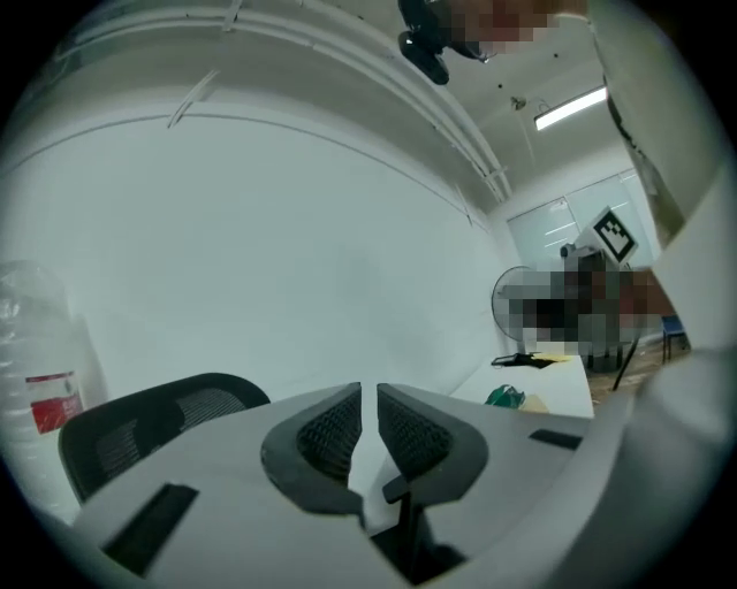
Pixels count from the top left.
Q: How far away does the point at column 488, row 174 sit from the point where this was shot?
a) 102.0 centimetres
b) 166.8 centimetres
c) 272.8 centimetres
A: b
Q: Give me the depth of the point at column 393, row 185.
a) 209.9 centimetres
b) 96.0 centimetres
A: b
Q: Depth estimate for the point at column 514, row 183, please.
a) 425.0 centimetres
b) 208.0 centimetres
c) 1774.8 centimetres
d) 868.5 centimetres
A: b
